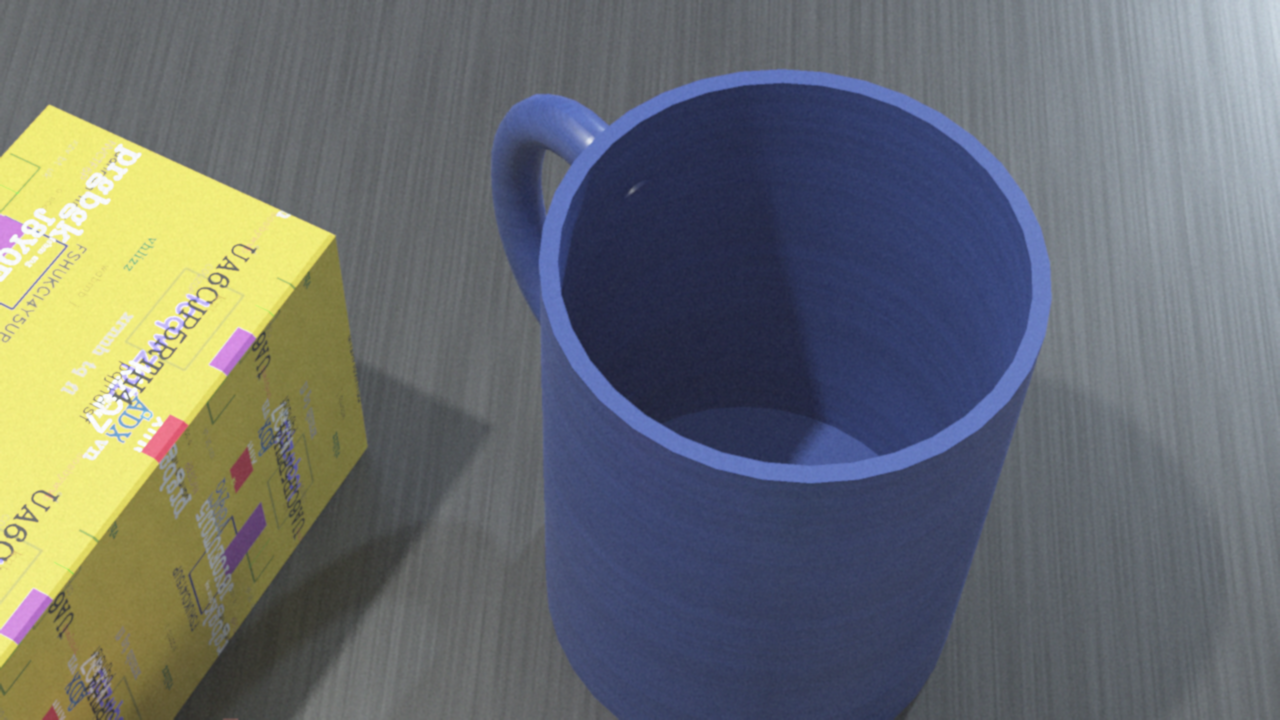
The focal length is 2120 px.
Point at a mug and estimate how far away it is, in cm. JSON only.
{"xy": [767, 343], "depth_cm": 42.7}
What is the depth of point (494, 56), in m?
0.506
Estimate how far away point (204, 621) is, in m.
0.402
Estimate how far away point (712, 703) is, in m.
0.386
